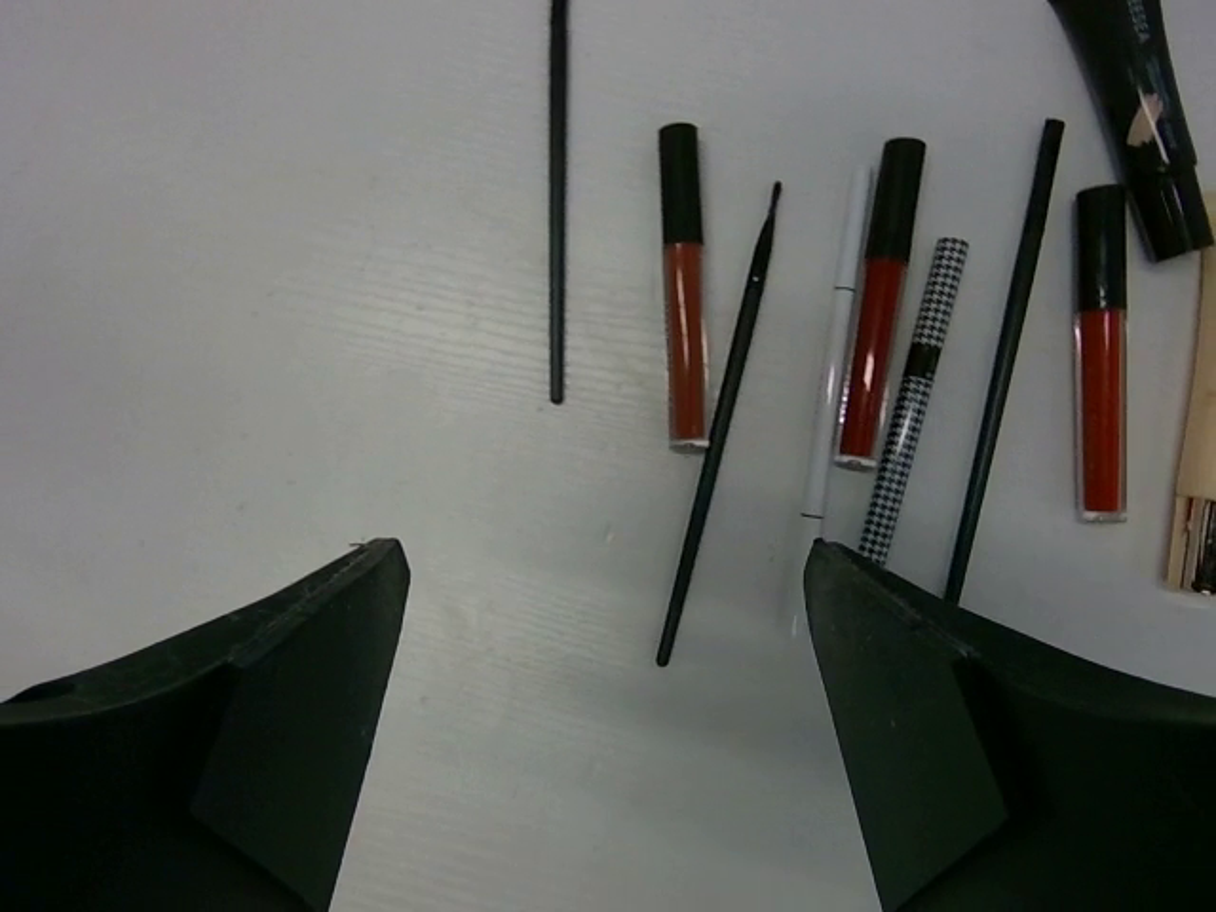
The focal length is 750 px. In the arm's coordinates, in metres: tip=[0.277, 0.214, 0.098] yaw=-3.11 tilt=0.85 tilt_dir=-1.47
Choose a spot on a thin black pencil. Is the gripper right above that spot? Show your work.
Thin black pencil: pixel (745, 327)
Going straight down, the gripper lands at: (631, 515)
Gap right in the picture: about 0.038 m
Gap up in the picture: about 0.061 m
Picture right, in the arm's axes = (cos(yaw), sin(yaw)) = (cos(-3.11), sin(-3.11)) = (-1.000, -0.032)
Picture up, in the arm's axes = (-sin(yaw), cos(yaw)) = (0.032, -1.000)
Move = gap right * picture right + gap up * picture up = 0.038 * (-1.000, -0.032) + 0.061 * (0.032, -1.000) = (-0.036, -0.062) m
Goal = tip + move = (0.277, 0.214) + (-0.036, -0.062) = (0.241, 0.152) m
Length of the move = sqrt((-0.036)^2 + (-0.062)^2) = 0.072 m
Lined up (within 0.02 m)? 0.072 >= 0.02, so no
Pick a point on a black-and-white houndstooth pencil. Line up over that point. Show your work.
Black-and-white houndstooth pencil: pixel (947, 266)
Going straight down, the gripper lands at: (631, 515)
Gap right in the picture: about 0.101 m
Gap up in the picture: about 0.079 m
Picture right, in the arm's axes = (cos(yaw), sin(yaw)) = (cos(-3.11), sin(-3.11)) = (-1.000, -0.032)
Picture up, in the arm's axes = (-sin(yaw), cos(yaw)) = (0.032, -1.000)
Move = gap right * picture right + gap up * picture up = 0.101 * (-1.000, -0.032) + 0.079 * (0.032, -1.000) = (-0.098, -0.082) m
Goal = tip + move = (0.277, 0.214) + (-0.098, -0.082) = (0.179, 0.132) m
Length of the move = sqrt((-0.098)^2 + (-0.082)^2) = 0.128 m
Lined up already (within 0.02 m)? 0.128 >= 0.02, so no
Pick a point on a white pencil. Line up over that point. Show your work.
White pencil: pixel (863, 179)
Going straight down, the gripper lands at: (631, 515)
Gap right in the picture: about 0.075 m
Gap up in the picture: about 0.108 m
Picture right, in the arm's axes = (cos(yaw), sin(yaw)) = (cos(-3.11), sin(-3.11)) = (-1.000, -0.032)
Picture up, in the arm's axes = (-sin(yaw), cos(yaw)) = (0.032, -1.000)
Move = gap right * picture right + gap up * picture up = 0.075 * (-1.000, -0.032) + 0.108 * (0.032, -1.000) = (-0.072, -0.110) m
Goal = tip + move = (0.277, 0.214) + (-0.072, -0.110) = (0.205, 0.104) m
Length of the move = sqrt((-0.072)^2 + (-0.110)^2) = 0.131 m
Lined up already (within 0.02 m)? 0.131 >= 0.02, so no
